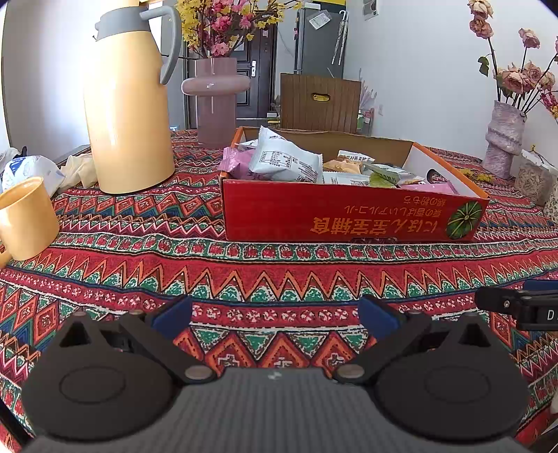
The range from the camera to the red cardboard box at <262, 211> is 25cm.
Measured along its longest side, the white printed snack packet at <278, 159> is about 7cm.
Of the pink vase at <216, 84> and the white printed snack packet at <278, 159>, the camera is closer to the white printed snack packet.
